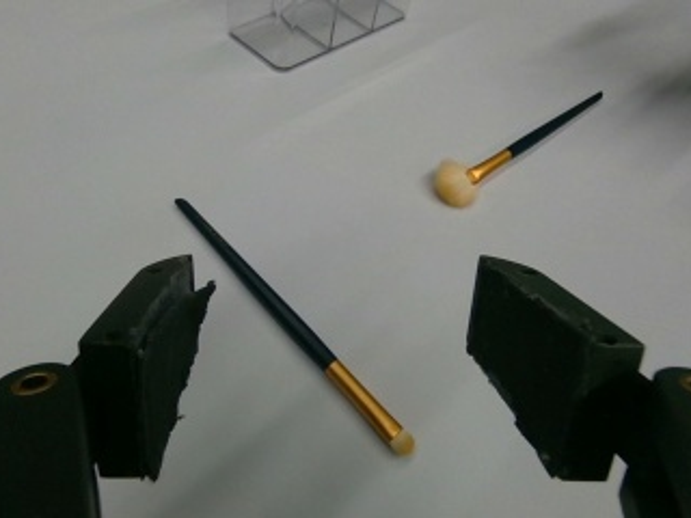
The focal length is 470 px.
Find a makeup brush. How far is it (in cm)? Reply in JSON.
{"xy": [394, 434], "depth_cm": 17.4}
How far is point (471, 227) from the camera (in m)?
0.239
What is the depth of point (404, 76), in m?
0.306
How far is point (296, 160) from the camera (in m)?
0.255
